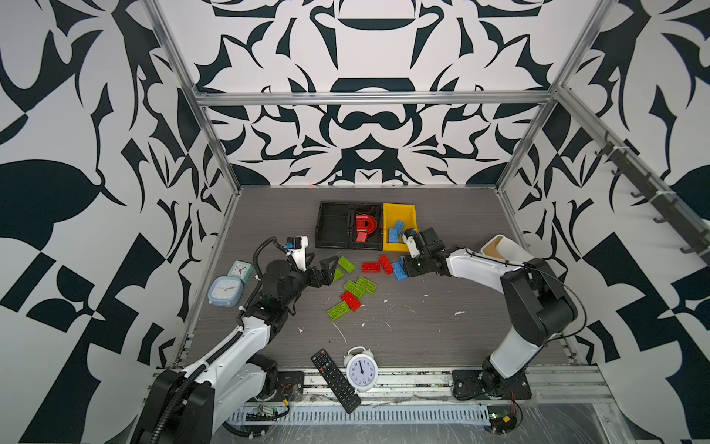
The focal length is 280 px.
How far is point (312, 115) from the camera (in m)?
1.024
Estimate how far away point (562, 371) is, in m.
0.794
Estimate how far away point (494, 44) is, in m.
0.845
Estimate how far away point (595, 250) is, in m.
0.790
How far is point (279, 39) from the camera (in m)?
0.827
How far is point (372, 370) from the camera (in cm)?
75.7
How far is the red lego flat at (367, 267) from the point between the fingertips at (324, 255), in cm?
20.9
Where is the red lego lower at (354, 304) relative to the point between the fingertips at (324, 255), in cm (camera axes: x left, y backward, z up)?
-8.7, -5.8, -16.2
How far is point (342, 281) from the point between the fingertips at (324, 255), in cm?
16.1
